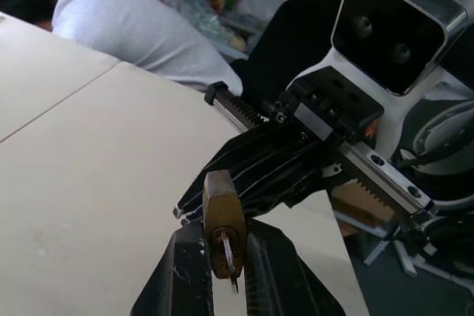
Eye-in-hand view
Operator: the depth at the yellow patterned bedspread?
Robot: I don't see a yellow patterned bedspread.
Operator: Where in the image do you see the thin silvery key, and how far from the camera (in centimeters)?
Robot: (229, 256), 8.9 centimetres
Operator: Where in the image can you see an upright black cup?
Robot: I don't see any upright black cup in this image.
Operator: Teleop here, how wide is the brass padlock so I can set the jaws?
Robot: The brass padlock has a width of 1.1 centimetres.
